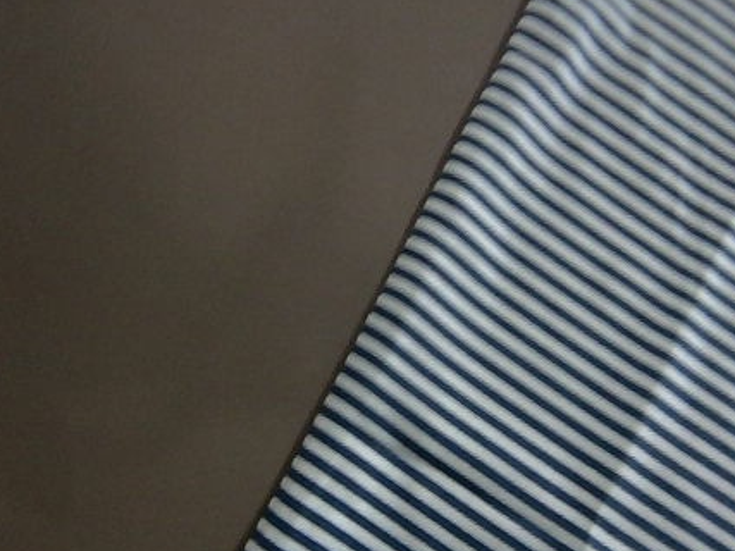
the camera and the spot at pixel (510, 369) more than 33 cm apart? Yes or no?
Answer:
No.
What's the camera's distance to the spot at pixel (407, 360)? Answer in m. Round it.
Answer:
Approximately 0.22 m.
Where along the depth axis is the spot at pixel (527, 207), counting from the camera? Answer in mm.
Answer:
Approximately 229 mm.
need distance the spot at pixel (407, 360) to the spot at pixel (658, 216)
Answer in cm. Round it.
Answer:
Approximately 9 cm.
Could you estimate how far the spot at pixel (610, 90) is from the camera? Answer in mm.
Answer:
Approximately 238 mm.
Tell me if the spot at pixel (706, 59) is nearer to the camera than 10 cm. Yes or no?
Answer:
No.
